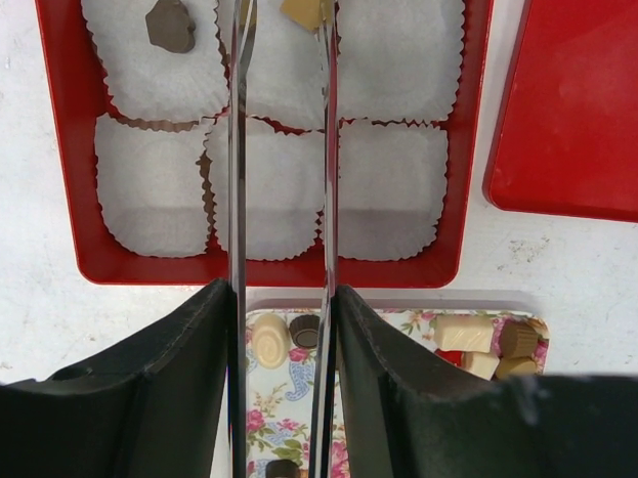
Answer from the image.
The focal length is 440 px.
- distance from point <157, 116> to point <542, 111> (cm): 22
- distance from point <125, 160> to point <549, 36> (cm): 25
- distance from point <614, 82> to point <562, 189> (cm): 7
